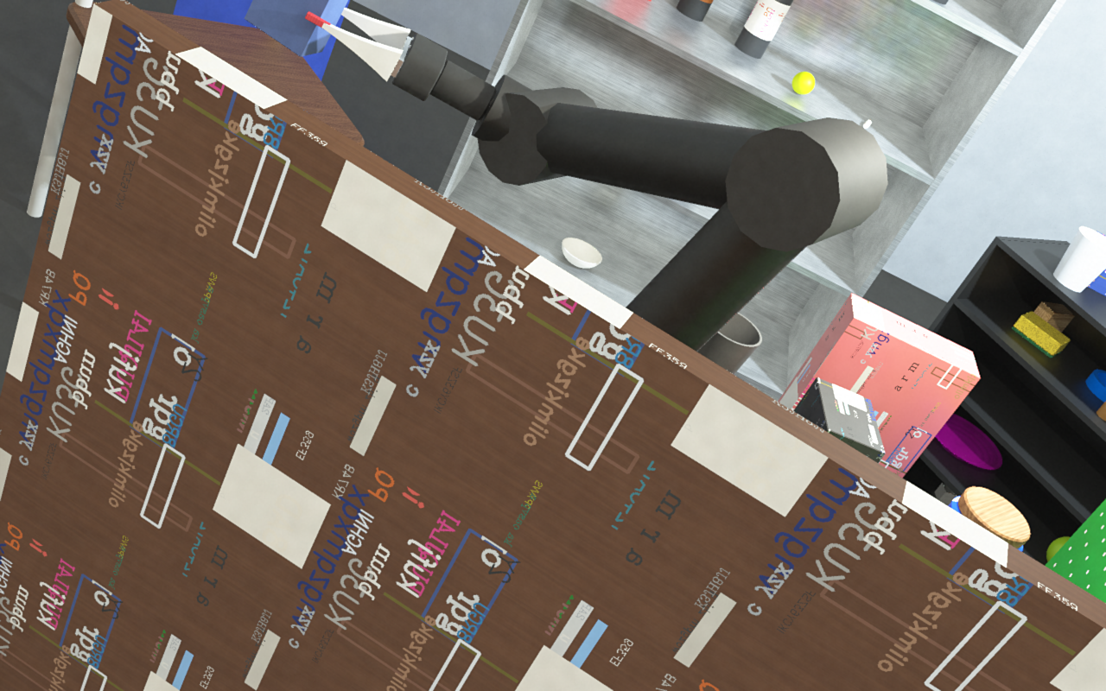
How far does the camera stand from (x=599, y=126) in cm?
123.7

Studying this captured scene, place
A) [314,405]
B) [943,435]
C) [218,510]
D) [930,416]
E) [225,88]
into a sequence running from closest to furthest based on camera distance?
[225,88] < [314,405] < [218,510] < [930,416] < [943,435]

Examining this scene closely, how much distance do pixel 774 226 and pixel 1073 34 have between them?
3109 millimetres

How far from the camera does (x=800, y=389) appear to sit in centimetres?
141.6

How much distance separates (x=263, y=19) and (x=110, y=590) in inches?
29.94

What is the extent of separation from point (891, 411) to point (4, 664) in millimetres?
973

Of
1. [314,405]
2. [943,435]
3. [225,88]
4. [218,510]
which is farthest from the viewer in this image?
[943,435]

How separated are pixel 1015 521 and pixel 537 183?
1.596 metres

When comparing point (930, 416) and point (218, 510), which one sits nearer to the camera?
point (218, 510)

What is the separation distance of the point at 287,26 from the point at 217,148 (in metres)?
0.772

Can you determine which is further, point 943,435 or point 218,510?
point 943,435

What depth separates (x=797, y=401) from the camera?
1411 mm

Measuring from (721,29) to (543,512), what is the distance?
6.568 feet

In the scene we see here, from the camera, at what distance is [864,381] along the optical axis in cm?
138.5

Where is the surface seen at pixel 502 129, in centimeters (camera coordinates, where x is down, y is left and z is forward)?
(-24.0, 5.6, 134.3)

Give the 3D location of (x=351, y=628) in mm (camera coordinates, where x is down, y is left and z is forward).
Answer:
(156, 111, 666)

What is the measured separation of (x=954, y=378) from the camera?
1.367m

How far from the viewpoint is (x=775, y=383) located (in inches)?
99.59

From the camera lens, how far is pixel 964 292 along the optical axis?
2440 millimetres

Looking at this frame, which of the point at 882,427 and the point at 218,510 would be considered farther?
the point at 882,427

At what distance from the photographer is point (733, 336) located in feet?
4.944

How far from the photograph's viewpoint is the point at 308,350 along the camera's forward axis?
1.978ft

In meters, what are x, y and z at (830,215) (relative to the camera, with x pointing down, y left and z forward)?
(-0.105, -0.224, 0.976)
